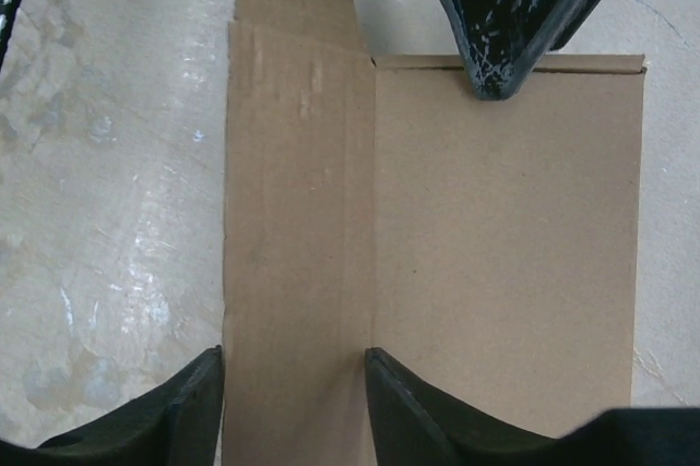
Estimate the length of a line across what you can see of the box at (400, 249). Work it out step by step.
Actual span ≈ 13.5 cm
Endpoints: (225, 247), (635, 254)
Span in the image = sqrt((635 - 225)^2 + (254 - 247)^2) = 410 px
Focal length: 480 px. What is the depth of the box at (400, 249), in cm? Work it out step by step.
Distance = focal length * actual span / span in the image = 480 * 13.5 / 410 = 15.8 cm
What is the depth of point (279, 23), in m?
0.154
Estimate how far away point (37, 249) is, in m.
0.218
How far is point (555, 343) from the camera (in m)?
0.157
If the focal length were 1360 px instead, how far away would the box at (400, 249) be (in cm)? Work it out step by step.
Distance = focal length * actual span / span in the image = 1360 * 13.5 / 410 = 44.8 cm
